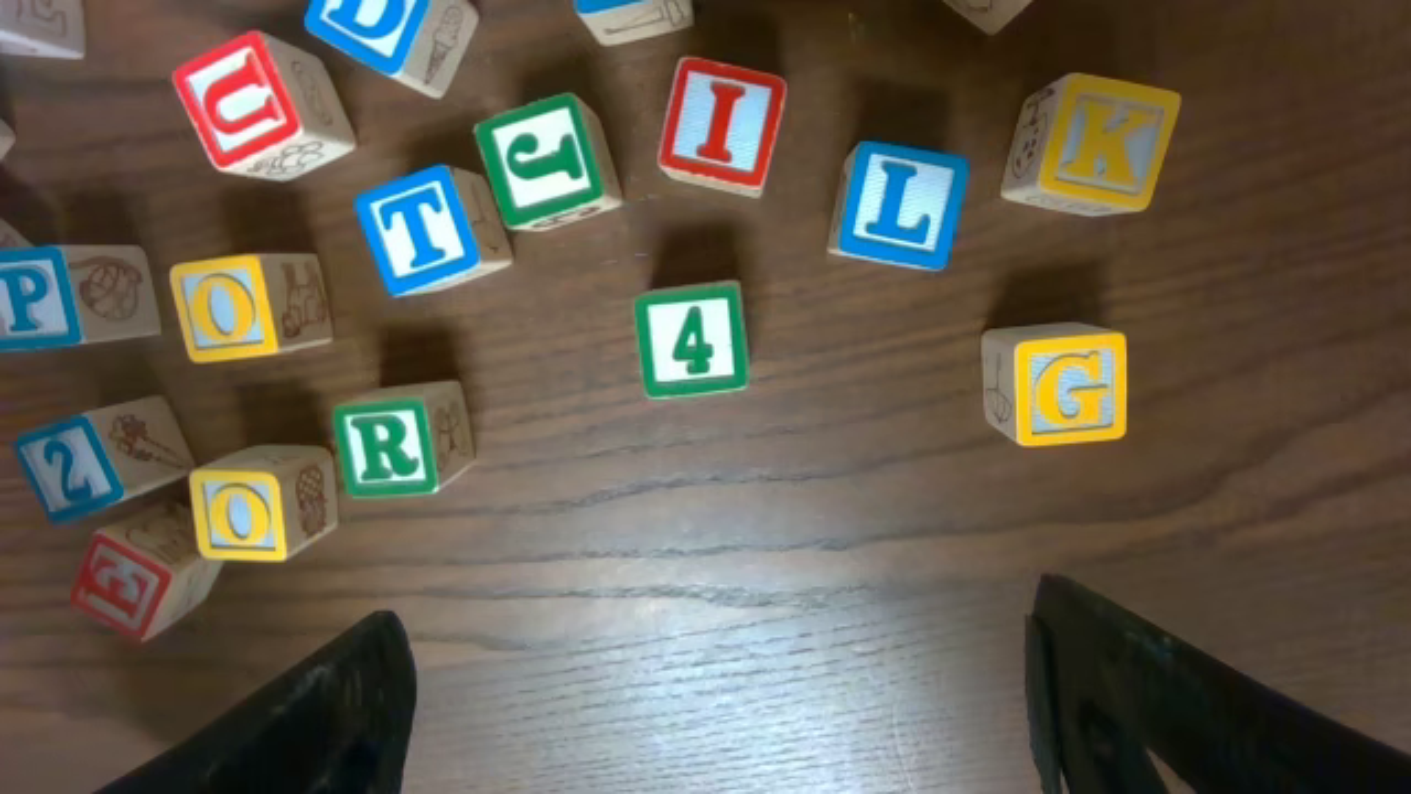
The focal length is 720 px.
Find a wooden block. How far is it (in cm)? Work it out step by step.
Pixel: (261, 102)
Opposite edges: (201, 141), (327, 78)
Size in pixels = sqrt((327 - 201)**2 + (141 - 78)**2) = 141 px
True size ~ 4.0 cm
Distance from the camera = focal length * true size / size in pixels = 720 * 4.0 / 141 = 20.4 cm
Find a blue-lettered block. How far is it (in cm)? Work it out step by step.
Pixel: (905, 184)
Opposite edges: (840, 194), (957, 217)
Size in pixels = sqrt((957 - 840)**2 + (217 - 194)**2) = 119 px
True size ~ 3.2 cm
Distance from the camera = focal length * true size / size in pixels = 720 * 3.2 / 119 = 19.4 cm
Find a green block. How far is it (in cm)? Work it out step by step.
Pixel: (693, 342)
Opposite edges: (685, 287), (699, 394)
Size in pixels = sqrt((699 - 685)**2 + (394 - 287)**2) = 108 px
True size ~ 3.1 cm
Distance from the camera = focal length * true size / size in pixels = 720 * 3.1 / 108 = 20.7 cm
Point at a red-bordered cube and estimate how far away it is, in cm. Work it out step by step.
Pixel: (728, 98)
Opposite edges: (708, 187), (735, 66)
Size in pixels = sqrt((735 - 708)**2 + (187 - 66)**2) = 124 px
True size ~ 3.2 cm
Distance from the camera = focal length * true size / size in pixels = 720 * 3.2 / 124 = 18.6 cm
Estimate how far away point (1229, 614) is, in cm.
23.7
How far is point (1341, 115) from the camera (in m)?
0.207
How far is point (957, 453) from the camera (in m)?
0.234
